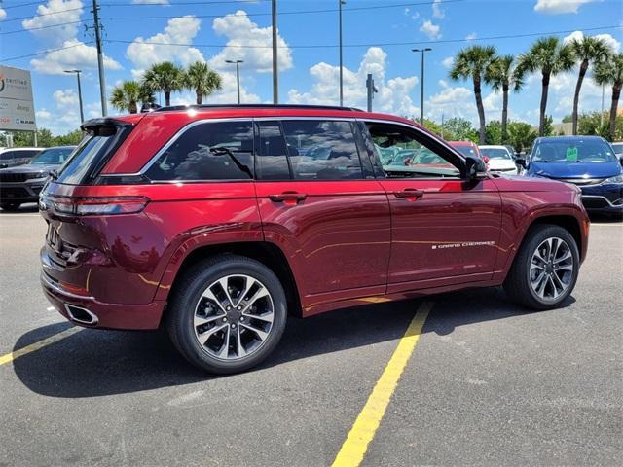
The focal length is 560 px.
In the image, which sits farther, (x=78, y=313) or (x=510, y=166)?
(x=510, y=166)

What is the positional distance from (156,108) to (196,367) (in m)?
1.84

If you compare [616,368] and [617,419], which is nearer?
[617,419]

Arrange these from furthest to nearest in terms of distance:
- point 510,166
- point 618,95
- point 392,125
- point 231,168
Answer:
point 618,95
point 510,166
point 392,125
point 231,168

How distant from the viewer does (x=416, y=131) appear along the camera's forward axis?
4699mm

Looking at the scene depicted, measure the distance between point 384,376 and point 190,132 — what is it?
2090 mm

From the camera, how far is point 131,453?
2898mm

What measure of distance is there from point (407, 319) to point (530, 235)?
1369mm

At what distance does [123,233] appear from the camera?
340 centimetres

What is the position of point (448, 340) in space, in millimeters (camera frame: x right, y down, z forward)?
(1095, 853, 4500)

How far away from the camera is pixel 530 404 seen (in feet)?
11.1

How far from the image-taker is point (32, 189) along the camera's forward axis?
46.4 feet

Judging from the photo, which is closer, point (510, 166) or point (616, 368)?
point (616, 368)

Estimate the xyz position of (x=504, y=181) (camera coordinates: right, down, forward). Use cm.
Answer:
(170, -46, 494)

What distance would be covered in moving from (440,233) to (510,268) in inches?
39.1

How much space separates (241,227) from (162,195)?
55cm

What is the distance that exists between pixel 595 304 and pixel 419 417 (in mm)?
3079

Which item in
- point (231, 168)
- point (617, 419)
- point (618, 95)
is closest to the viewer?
point (617, 419)

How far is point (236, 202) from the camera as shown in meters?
3.72

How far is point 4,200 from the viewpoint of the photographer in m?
14.4

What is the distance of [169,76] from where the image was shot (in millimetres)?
38688

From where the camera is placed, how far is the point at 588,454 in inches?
112

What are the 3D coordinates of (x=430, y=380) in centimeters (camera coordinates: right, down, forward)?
(79, 98, 372)
